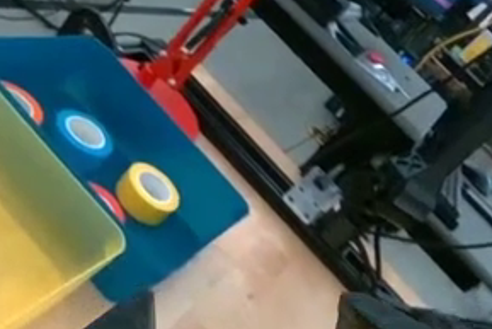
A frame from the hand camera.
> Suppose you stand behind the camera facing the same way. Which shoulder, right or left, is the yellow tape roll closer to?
left
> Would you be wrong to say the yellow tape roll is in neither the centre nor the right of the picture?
no
